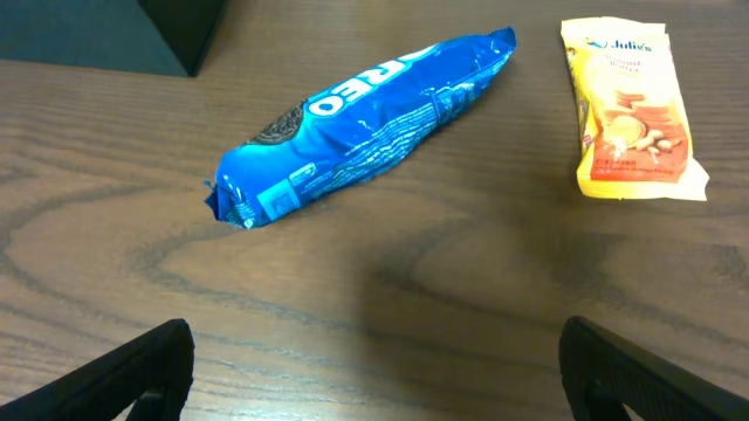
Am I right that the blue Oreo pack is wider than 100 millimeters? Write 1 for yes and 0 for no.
0

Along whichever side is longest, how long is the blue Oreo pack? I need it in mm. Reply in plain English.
The true length of the blue Oreo pack, not its pixel size, is 172 millimeters.

